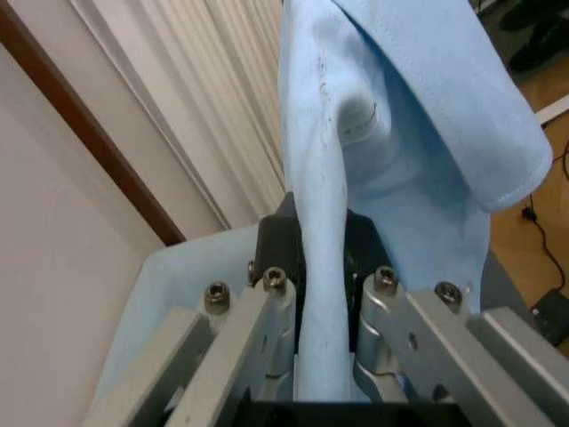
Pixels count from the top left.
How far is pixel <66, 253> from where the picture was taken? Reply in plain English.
From the viewpoint of this photo, pixel <66, 253> is 55.7 centimeters away.

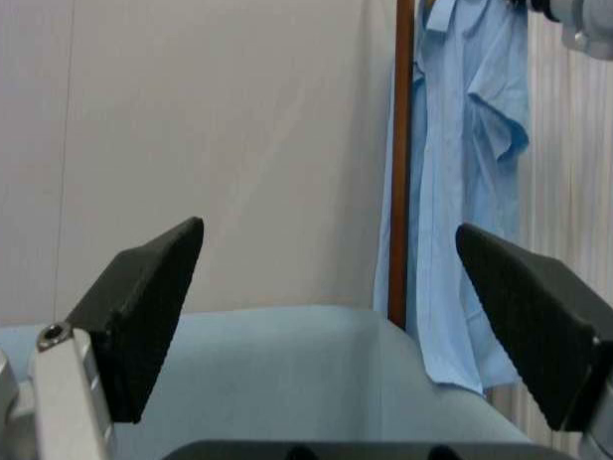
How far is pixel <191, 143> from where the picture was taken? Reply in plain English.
From the viewpoint of this photo, pixel <191, 143> is 56.6 centimeters away.

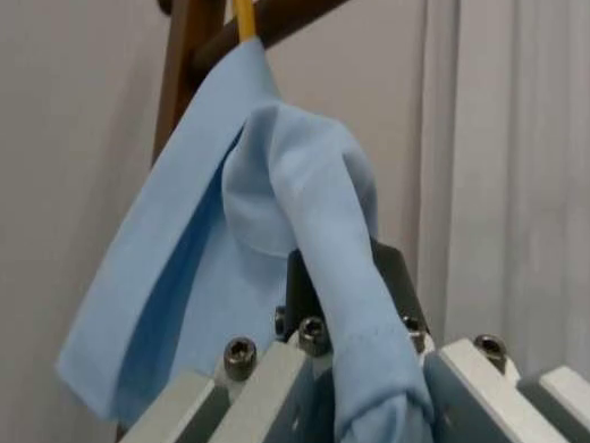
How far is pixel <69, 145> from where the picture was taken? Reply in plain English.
From the viewpoint of this photo, pixel <69, 145> is 35.8 centimeters away.

